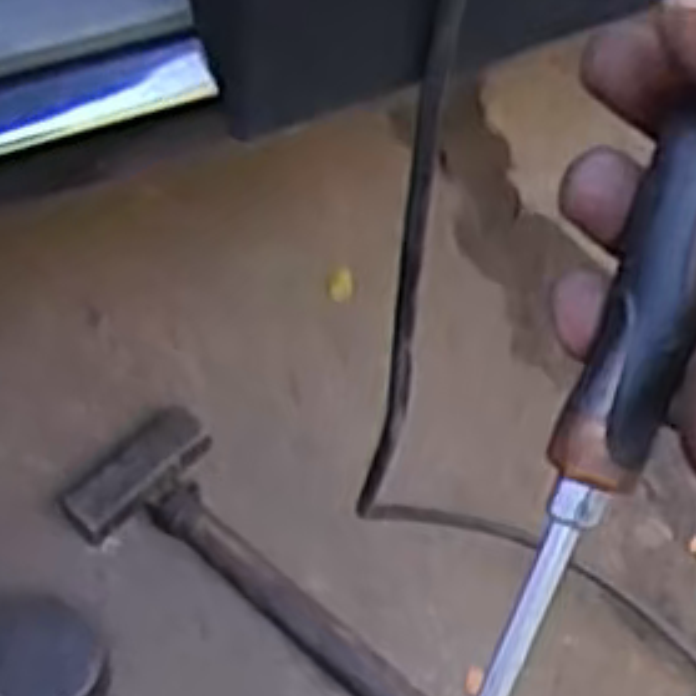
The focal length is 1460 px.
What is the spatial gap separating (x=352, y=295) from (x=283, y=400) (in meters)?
0.071

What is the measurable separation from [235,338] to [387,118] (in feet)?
0.522

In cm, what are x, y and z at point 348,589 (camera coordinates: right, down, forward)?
(0.0, 12.3, 73.2)

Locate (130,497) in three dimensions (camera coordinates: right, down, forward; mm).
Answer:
(-109, 75, 725)

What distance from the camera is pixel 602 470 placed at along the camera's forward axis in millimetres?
322

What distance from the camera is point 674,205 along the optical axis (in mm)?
313

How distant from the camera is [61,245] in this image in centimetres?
80.2

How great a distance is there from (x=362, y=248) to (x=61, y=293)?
0.547 feet

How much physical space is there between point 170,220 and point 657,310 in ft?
1.727

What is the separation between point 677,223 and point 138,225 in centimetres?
53.1

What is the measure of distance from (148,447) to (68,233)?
0.461ft

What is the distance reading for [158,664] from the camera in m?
0.694

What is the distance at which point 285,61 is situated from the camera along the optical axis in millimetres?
320

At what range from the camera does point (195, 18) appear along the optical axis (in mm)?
325

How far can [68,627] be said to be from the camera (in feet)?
2.145

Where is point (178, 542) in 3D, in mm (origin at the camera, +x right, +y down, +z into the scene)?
(-85, 97, 720)

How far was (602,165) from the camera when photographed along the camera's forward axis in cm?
32.5

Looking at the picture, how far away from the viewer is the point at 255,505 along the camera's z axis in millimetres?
748
